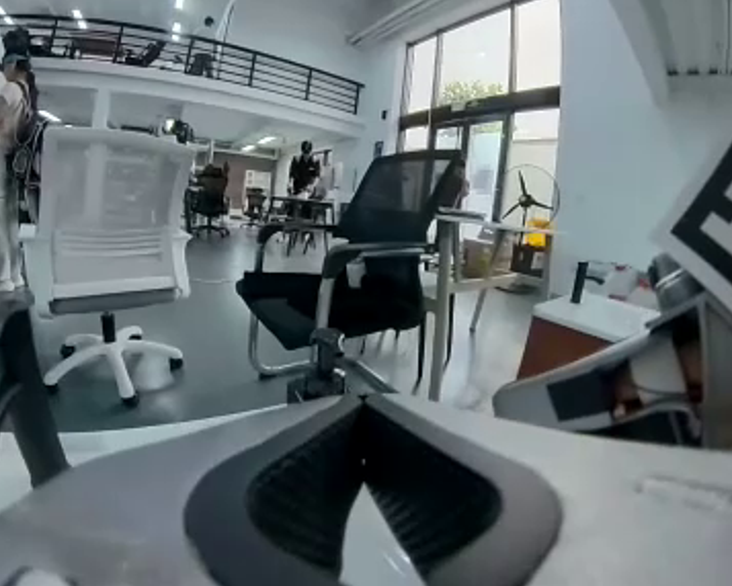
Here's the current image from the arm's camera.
Input: In this picture, how far from the camera is the spot at column 199, row 341?
Output: 1.37 m.
Input: Of the spot at column 564, row 150 and the spot at column 199, row 78, which lies nearer to the camera?
Output: The spot at column 564, row 150.
Input: how far between the spot at column 312, row 76 and the spot at column 199, row 78
Output: 2.14 m.
Input: I'd like the distance from the camera to the spot at column 579, row 228.
Output: 3.07 m.
Input: The spot at column 312, row 76 and the spot at column 460, row 70: which one is nearer to the camera?
Output: The spot at column 460, row 70.
Input: What is the true 3D distance from the spot at column 564, row 150 to the spot at column 460, row 70?
Output: 2.29 m.
